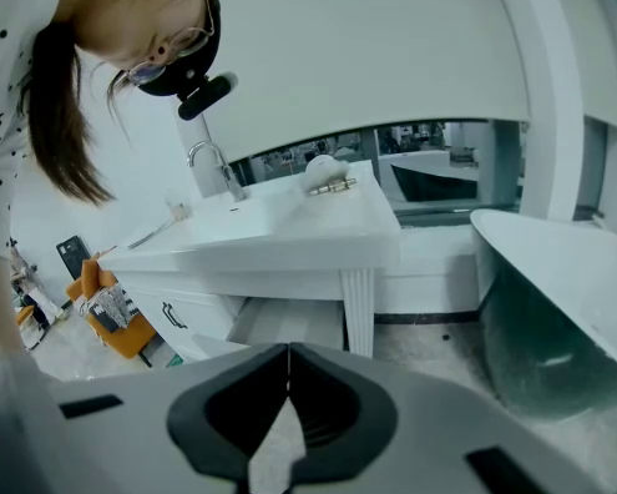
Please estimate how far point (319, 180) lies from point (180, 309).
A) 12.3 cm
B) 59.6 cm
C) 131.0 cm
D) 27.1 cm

B) 59.6 cm

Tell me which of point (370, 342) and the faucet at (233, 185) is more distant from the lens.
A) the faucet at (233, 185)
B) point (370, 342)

A) the faucet at (233, 185)

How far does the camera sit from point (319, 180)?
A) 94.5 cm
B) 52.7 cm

B) 52.7 cm

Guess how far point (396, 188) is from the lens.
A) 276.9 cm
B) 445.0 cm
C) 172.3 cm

C) 172.3 cm

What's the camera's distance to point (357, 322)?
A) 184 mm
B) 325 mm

B) 325 mm

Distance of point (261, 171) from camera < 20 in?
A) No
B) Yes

A) No

